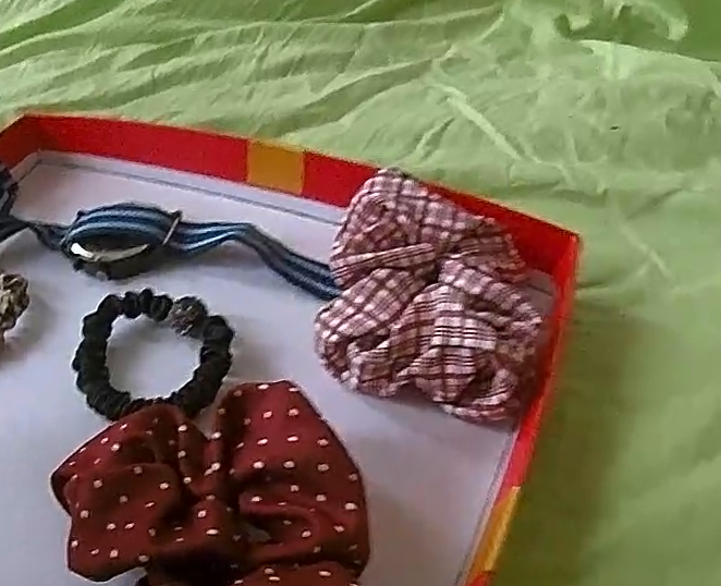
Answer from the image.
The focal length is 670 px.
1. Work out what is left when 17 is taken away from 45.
Taking 17 away from 45 leaves 28.
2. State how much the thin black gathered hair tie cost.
Can't tell from the photo.
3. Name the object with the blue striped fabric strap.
It is a wristwatch.
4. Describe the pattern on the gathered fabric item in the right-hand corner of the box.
It has a checked pattern of reddish and pale lines.
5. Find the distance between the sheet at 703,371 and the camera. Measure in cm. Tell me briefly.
The sheet at 703,371 sits about 22.5 centimeters away.
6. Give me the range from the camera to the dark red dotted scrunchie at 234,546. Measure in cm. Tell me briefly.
Looks like 14.4 centimeters.
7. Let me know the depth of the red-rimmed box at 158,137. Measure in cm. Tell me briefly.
About 28.9 centimeters from the camera.
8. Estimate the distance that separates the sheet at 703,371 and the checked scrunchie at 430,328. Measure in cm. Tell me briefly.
roughly 11.0 centimeters
